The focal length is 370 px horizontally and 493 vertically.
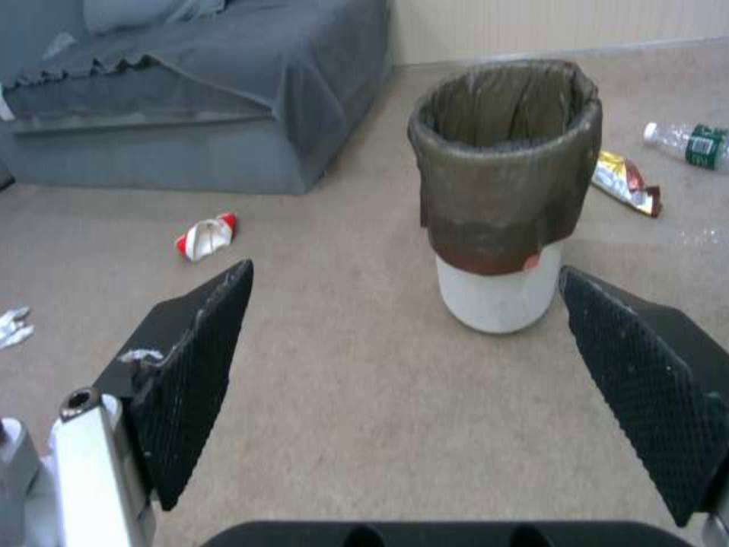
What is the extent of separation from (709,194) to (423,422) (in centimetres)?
68.1

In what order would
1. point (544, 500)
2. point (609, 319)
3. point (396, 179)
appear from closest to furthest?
1. point (609, 319)
2. point (544, 500)
3. point (396, 179)

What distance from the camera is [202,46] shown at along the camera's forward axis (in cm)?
95.7

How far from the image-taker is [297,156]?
0.944 m

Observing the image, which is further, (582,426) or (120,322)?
(120,322)

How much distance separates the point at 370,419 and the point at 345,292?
24.0cm

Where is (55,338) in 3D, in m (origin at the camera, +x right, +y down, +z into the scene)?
(-0.707, 0.111, 0.849)

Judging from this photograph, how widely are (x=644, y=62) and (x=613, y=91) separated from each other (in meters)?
0.202

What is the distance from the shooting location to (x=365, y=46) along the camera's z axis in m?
1.175

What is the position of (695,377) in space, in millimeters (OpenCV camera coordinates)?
(63, 15, 71)

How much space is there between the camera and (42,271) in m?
1.052

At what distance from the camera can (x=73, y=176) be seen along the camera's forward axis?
1388 mm

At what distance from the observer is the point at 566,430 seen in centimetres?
49.3

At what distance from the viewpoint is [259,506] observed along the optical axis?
1.661 ft

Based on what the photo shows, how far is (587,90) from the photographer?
19.84 inches

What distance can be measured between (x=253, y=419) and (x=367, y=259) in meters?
0.341

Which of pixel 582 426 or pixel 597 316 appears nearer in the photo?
pixel 597 316
